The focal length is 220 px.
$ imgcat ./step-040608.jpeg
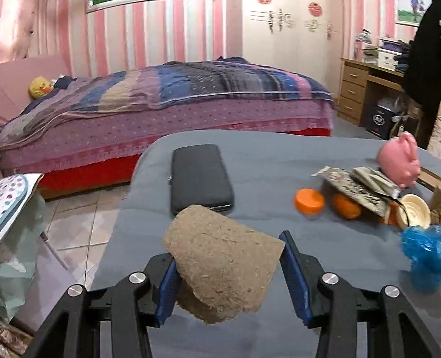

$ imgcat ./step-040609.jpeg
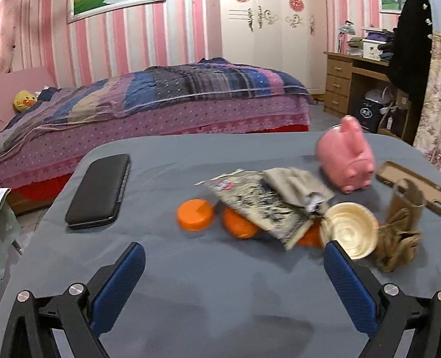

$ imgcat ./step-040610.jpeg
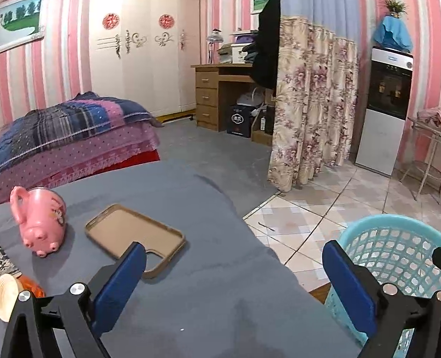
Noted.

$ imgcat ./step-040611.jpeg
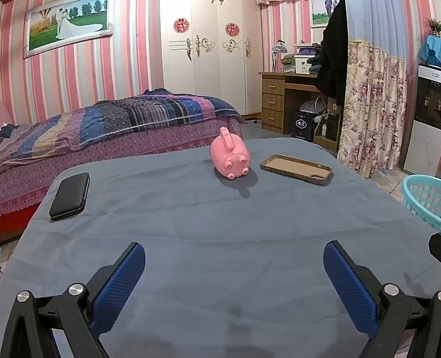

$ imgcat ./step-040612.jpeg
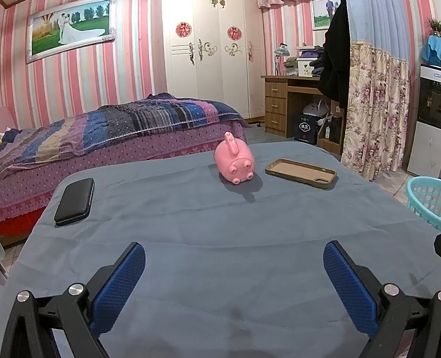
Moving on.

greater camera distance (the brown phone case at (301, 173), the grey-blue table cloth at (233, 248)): the brown phone case
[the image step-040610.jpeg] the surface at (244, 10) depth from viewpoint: 205.6 cm
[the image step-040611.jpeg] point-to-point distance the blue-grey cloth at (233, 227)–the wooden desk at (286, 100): 233.5 cm
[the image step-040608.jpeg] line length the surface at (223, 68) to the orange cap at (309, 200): 133.6 cm
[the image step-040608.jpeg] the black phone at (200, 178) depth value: 30.6 cm
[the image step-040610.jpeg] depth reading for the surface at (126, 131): 111.7 cm
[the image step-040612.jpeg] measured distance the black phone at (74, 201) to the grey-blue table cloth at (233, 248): 33.8 cm
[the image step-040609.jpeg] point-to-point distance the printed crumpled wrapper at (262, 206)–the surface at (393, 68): 189.2 cm
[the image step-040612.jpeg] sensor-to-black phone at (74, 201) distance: 37.9 cm
